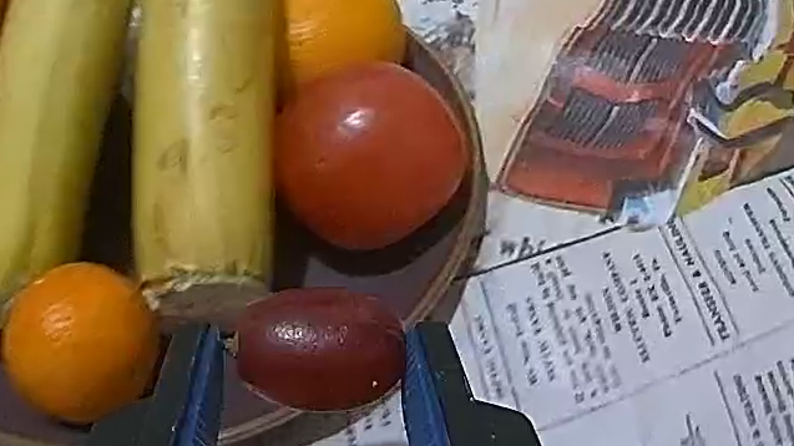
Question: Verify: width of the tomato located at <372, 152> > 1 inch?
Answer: yes

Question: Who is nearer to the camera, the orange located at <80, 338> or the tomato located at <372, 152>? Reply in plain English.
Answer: Of the two, the orange located at <80, 338> and the tomato located at <372, 152>, the one nearest the camera is the orange.

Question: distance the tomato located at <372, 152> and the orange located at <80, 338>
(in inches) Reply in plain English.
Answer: The vector from the tomato located at <372, 152> to the orange located at <80, 338> has a length of 3.1 inches.

